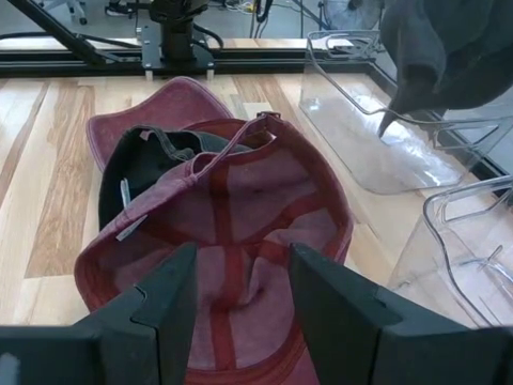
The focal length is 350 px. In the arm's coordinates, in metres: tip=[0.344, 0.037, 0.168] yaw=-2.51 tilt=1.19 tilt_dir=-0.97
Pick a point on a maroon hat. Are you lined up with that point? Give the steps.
Maroon hat: pixel (182, 105)
Where the gripper would land, going straight down: below the picture
Error right in the picture ≈ -0.035 m
Error up in the picture ≈ 0.304 m
Picture right, in the arm's axes = (cos(yaw), sin(yaw)) = (cos(-2.51), sin(-2.51)) = (-0.807, -0.590)
Picture up, in the arm's axes = (-sin(yaw), cos(yaw)) = (0.590, -0.807)
Move = error right × picture right + error up × picture up = -0.035 × (-0.807, -0.590) + 0.304 × (0.590, -0.807) = (0.208, -0.225) m
New position = tip + move = (0.344, 0.037) + (0.208, -0.225) = (0.552, -0.188) m
Distance to move = √(0.208² + (-0.225)²) = 0.306 m
Lined up (within 0.02 m)? 0.306 ≥ 0.02, so no
